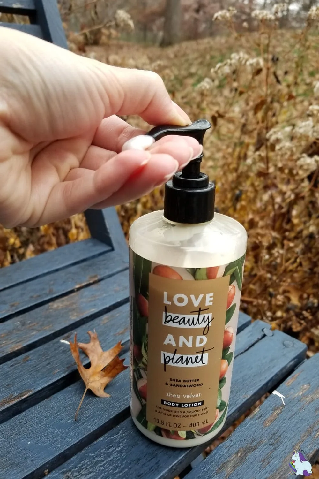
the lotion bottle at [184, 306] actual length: 199 mm
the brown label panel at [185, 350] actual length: 93 mm
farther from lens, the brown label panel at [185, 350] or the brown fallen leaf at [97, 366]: The brown fallen leaf
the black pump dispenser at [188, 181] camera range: 385 mm
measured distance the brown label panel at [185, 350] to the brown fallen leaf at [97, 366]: 104 mm
